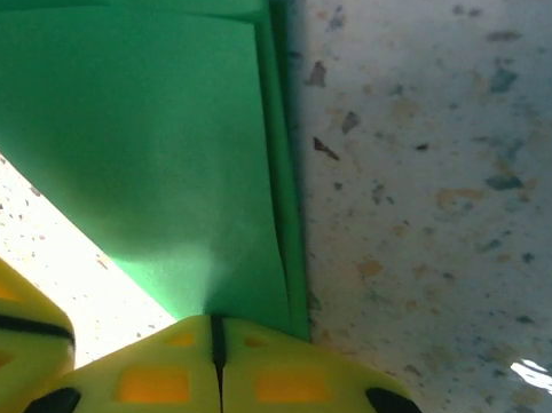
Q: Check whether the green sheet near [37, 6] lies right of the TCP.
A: no
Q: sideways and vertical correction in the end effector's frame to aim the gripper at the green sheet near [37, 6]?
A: 30 mm left; 65 mm up
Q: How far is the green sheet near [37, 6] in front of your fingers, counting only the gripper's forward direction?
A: 9 mm
